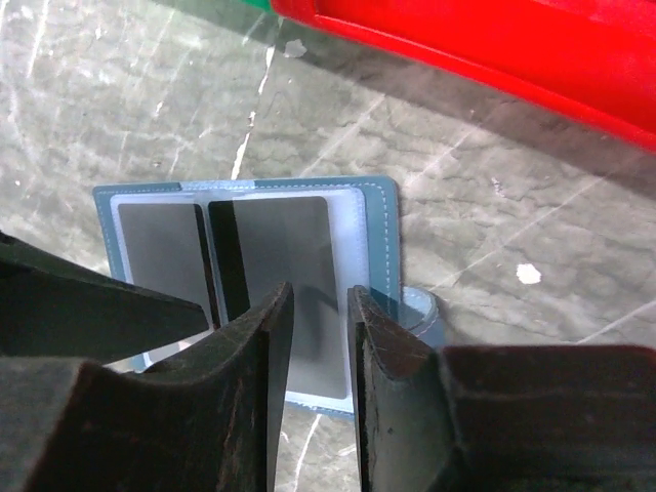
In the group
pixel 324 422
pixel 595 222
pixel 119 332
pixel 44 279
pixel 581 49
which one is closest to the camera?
pixel 581 49

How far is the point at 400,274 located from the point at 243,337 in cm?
7.4

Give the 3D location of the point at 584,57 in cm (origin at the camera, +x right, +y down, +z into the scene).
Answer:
(4.7, -3.5, 7.6)

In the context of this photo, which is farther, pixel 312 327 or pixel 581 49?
pixel 312 327

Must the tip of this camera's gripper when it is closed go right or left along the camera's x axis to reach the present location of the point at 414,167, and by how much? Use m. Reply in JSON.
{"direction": "right", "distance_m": 0.030}

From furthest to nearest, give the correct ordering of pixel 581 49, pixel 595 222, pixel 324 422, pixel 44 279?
pixel 324 422 → pixel 44 279 → pixel 595 222 → pixel 581 49

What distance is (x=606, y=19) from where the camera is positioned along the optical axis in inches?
2.76

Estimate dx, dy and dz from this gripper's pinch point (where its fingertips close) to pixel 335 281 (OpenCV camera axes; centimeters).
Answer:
(0.3, -0.2, 0.5)

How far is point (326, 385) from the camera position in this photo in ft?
0.56

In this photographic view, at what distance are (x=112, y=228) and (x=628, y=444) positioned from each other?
22.3 cm

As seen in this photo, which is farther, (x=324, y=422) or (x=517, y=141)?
(x=324, y=422)

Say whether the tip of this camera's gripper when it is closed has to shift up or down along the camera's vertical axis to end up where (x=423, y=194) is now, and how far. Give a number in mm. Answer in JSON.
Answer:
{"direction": "up", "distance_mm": 34}

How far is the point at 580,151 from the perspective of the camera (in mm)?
115

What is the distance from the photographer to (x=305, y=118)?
150mm

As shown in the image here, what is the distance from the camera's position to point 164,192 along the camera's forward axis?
0.608ft

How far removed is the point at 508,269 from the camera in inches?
5.22

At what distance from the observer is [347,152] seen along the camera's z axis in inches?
5.76

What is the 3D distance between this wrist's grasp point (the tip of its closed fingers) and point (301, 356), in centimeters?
4.0

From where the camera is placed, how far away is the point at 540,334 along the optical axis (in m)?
0.13

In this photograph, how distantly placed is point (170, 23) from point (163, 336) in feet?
0.43

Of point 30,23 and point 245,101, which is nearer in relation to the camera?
point 245,101

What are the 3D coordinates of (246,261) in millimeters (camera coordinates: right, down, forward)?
(-37, 8, 169)

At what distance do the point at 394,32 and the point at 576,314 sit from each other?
101mm

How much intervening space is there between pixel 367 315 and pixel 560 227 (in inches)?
2.63

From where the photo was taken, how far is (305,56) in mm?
144

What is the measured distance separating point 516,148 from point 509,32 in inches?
1.94

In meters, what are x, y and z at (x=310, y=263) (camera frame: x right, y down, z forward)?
(-0.010, 0.008, 0.157)
